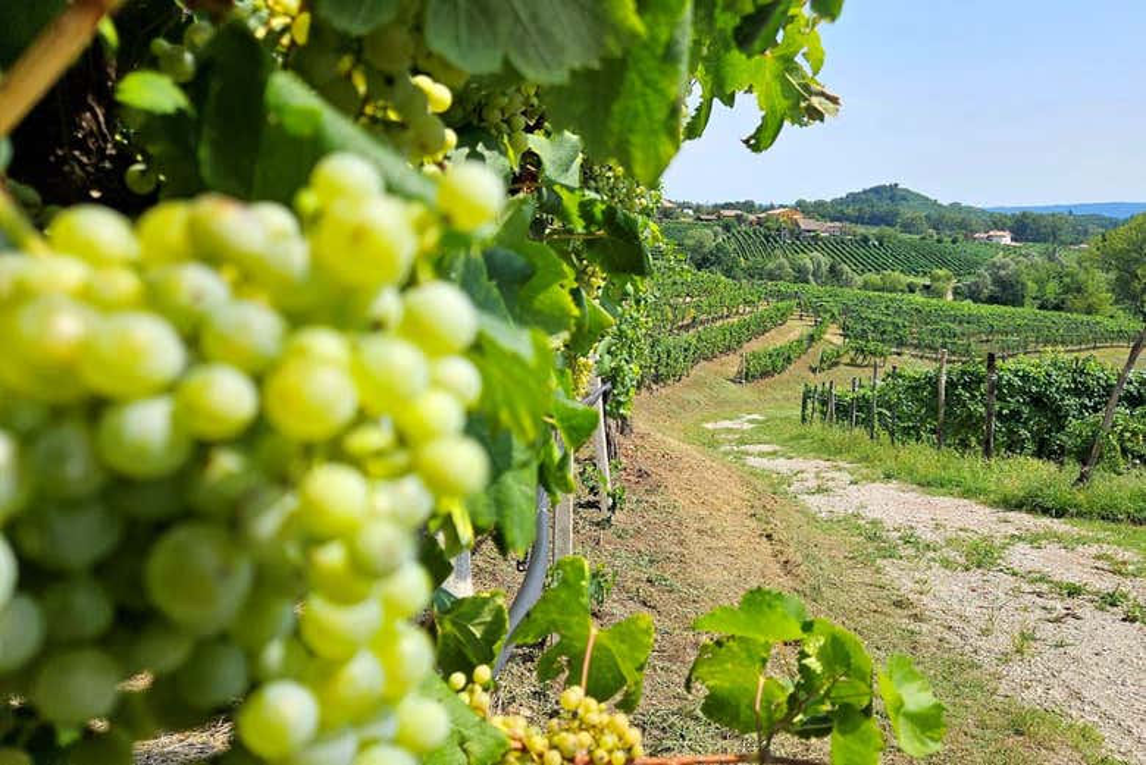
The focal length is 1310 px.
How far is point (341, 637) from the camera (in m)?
0.578
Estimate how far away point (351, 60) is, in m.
0.635
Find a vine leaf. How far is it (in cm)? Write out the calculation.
Pixel: (575, 637)
Edges: (544, 592), (639, 699)
Apparent span = √((639 - 544)² + (699 - 592)²) = 143 px
True span ≈ 9.0 cm
Distance from the camera = focal length × true span / apparent span = 1310 × 9.0 / 143 = 82.4 cm
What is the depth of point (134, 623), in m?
0.580
